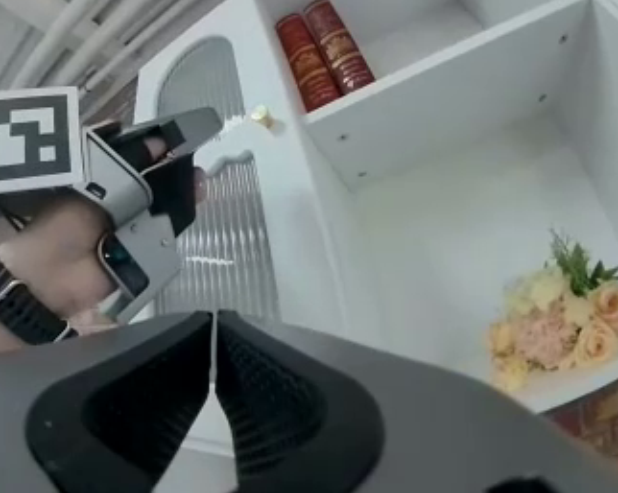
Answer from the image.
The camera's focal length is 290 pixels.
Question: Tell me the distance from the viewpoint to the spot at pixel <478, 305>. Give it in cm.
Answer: I'd say 42.3 centimeters.

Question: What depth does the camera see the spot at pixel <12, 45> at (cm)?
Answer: 79.5 centimeters, roughly.

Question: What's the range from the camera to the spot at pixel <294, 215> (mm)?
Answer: Estimated at 292 millimeters.

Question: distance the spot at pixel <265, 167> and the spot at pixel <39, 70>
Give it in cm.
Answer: 140.2 centimeters or so.

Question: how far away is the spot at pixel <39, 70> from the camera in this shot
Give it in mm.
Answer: Close to 764 millimeters.

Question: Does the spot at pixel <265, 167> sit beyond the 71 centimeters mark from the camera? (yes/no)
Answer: no

